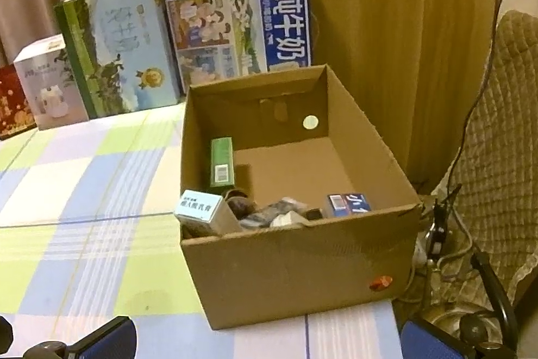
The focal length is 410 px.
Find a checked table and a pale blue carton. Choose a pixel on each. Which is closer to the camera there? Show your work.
Checked table: at (53, 222), depth: about 57.8 cm
Pale blue carton: at (201, 207), depth: about 32.9 cm
Compare the depths: 32.9 < 57.8
Closer: pale blue carton
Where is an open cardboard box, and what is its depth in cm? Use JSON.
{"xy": [298, 277], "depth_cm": 37.5}
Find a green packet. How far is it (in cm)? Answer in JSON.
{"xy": [221, 154], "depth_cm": 55.1}
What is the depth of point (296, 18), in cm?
70.6
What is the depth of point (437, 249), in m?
0.826
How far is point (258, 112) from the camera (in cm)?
61.2
